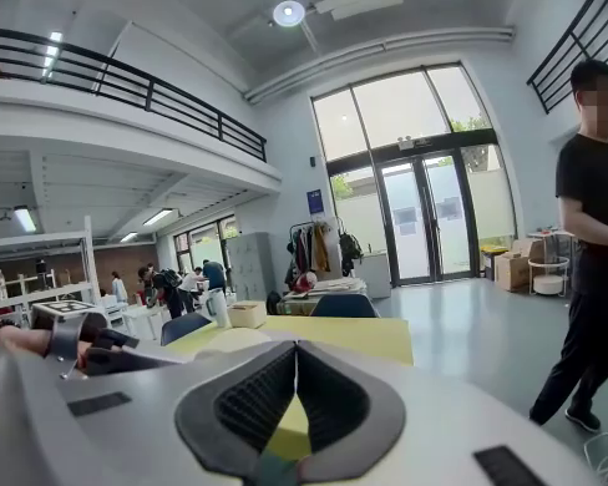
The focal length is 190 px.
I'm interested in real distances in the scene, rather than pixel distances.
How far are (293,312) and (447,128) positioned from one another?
435.3cm

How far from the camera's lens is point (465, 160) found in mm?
2761

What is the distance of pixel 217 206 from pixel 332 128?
3.318 m

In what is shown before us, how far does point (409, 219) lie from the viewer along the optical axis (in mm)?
3290

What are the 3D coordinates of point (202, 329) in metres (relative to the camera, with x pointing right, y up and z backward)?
(-0.629, -0.533, -1.010)

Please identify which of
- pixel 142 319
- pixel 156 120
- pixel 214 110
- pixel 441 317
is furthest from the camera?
pixel 142 319

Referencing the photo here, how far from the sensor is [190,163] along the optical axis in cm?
207.3

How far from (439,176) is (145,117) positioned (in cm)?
448.8

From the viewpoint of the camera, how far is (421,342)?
5.218 ft

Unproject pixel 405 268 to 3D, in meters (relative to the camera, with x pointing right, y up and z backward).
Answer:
(1.955, -0.477, -3.354)

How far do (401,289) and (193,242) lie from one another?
5943 mm

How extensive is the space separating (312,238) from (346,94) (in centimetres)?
336.1

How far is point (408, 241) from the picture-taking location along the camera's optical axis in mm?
3316

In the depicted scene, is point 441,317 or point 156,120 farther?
point 441,317

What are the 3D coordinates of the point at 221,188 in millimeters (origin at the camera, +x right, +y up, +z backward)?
(-1756, 1169, -3750)

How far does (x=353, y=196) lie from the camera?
3703mm

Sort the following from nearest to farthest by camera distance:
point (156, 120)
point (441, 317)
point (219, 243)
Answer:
point (156, 120)
point (441, 317)
point (219, 243)

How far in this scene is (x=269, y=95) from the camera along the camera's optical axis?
3.672 meters

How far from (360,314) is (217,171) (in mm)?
2601

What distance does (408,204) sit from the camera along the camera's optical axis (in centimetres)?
328.7

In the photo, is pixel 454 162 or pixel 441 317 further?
pixel 454 162

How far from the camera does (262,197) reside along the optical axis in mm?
4151

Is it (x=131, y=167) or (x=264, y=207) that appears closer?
(x=131, y=167)
